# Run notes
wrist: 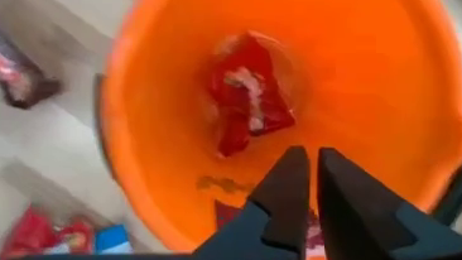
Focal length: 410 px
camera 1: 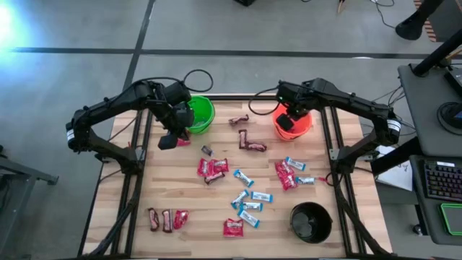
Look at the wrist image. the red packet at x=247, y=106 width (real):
1.9 inches
